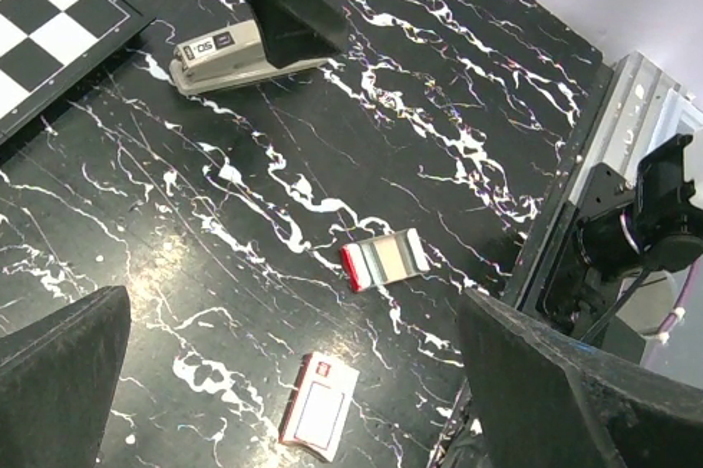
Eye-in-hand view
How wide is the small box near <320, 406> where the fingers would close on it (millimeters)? Around 41 millimeters across.
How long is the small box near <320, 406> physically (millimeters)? Looks like 64 millimeters.
